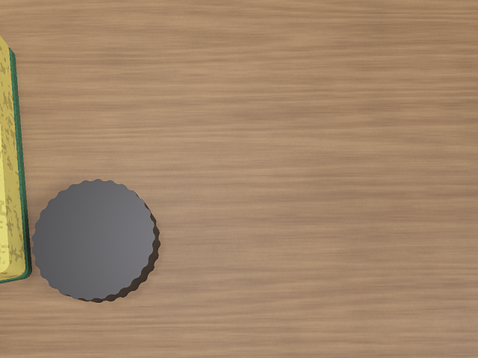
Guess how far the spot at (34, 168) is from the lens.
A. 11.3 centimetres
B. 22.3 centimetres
B. 22.3 centimetres
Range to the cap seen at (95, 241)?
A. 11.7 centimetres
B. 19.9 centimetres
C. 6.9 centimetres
B. 19.9 centimetres
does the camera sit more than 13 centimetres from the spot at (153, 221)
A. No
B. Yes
B. Yes
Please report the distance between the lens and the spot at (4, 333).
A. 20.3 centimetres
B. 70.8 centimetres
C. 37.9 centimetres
A. 20.3 centimetres
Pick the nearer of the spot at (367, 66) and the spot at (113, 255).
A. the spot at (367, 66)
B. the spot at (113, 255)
B. the spot at (113, 255)
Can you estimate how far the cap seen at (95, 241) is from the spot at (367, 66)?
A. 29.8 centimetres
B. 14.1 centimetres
B. 14.1 centimetres
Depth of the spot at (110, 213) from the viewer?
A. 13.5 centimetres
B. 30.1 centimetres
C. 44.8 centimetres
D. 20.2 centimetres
D. 20.2 centimetres
